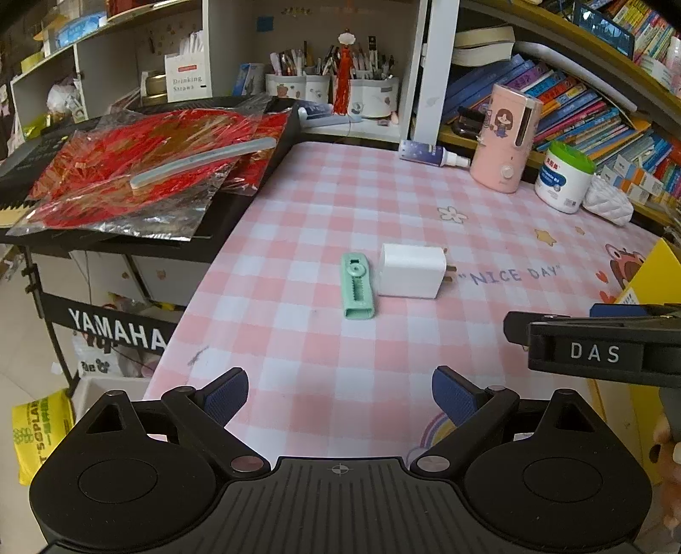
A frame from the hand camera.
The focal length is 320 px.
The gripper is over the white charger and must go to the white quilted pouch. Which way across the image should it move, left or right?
Right.
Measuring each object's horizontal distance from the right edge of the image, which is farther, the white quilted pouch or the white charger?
The white charger.
